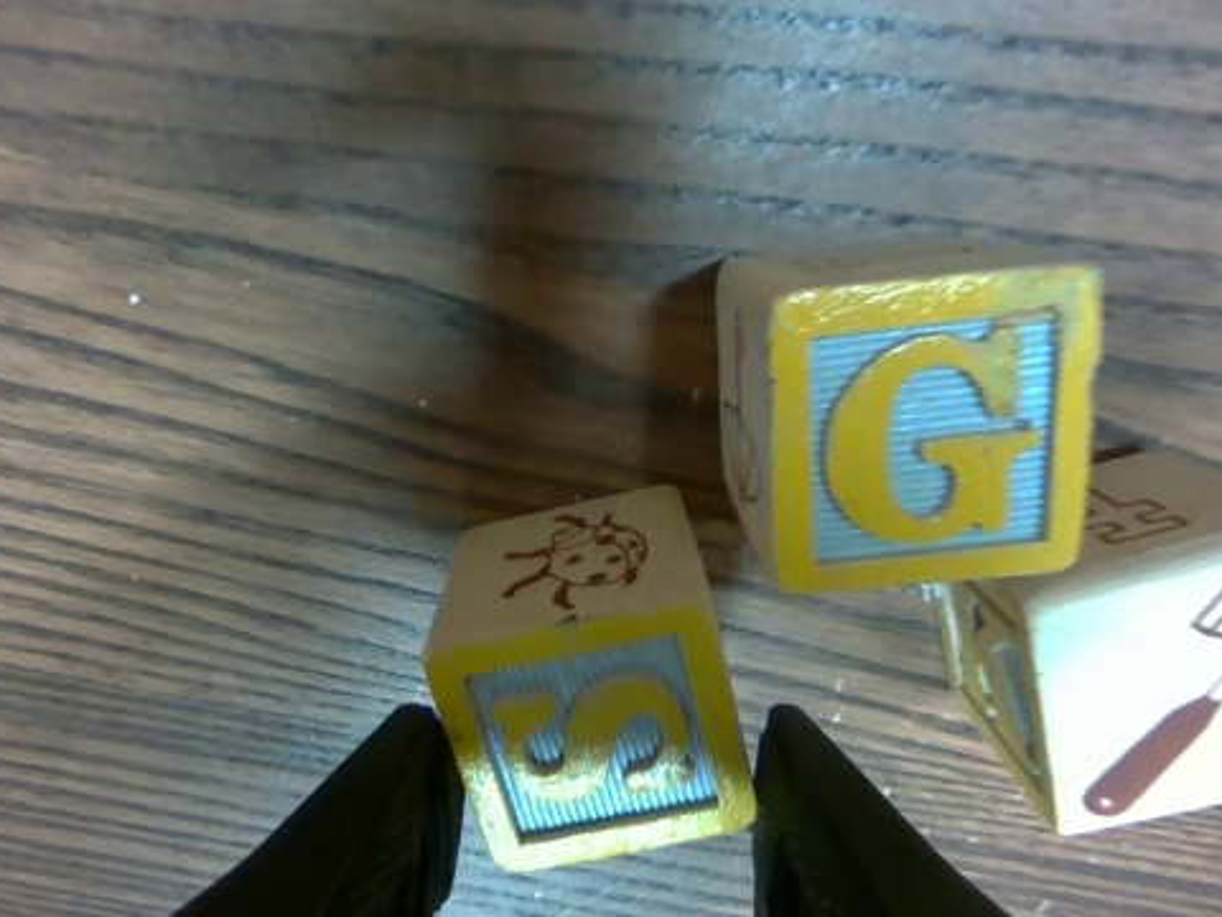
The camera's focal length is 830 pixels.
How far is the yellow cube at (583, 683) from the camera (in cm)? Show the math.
Actual span ~ 2.7 cm
Edge pixels: (442, 716), (718, 653)
Span in pixels = sqrt((718 - 442)**2 + (716 - 653)**2) = 283 px
Depth = focal length * actual span / span in pixels = 830 * 2.7 / 283 = 7.9 cm
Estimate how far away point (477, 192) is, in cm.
9.8
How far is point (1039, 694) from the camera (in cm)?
8.5
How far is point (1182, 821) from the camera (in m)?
0.126
